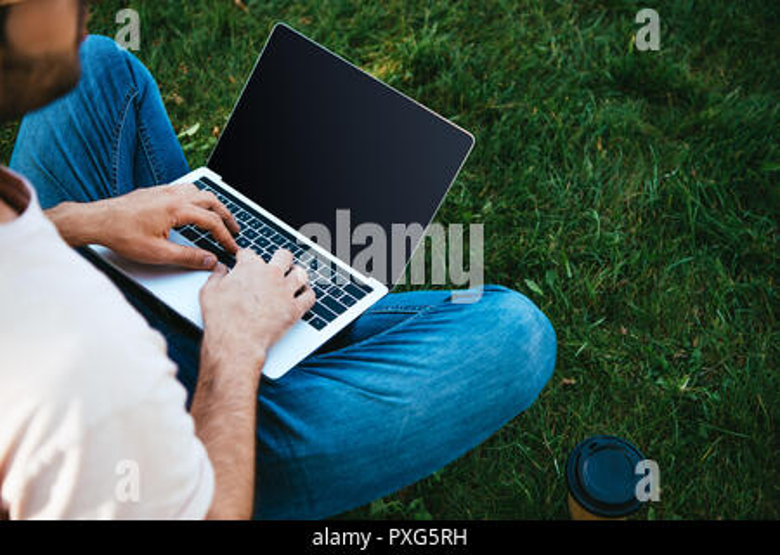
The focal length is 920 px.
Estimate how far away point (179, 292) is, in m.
1.028
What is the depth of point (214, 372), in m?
0.921
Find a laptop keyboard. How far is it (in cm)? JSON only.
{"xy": [269, 243], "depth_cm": 112.1}
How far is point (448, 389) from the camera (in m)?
0.975
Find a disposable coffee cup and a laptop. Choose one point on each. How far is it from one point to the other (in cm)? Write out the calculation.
Disposable coffee cup: pixel (604, 479), depth ≈ 107.5 cm
Laptop: pixel (312, 179), depth ≈ 113.4 cm
Gap in the image plane ≈ 49.9 cm
Depth gap = 113.4 - 107.5 = 5.9 cm
Distance = √(gap in the image plane² + depth gap²) = √(49.9² + 5.9²) = 50.2 cm
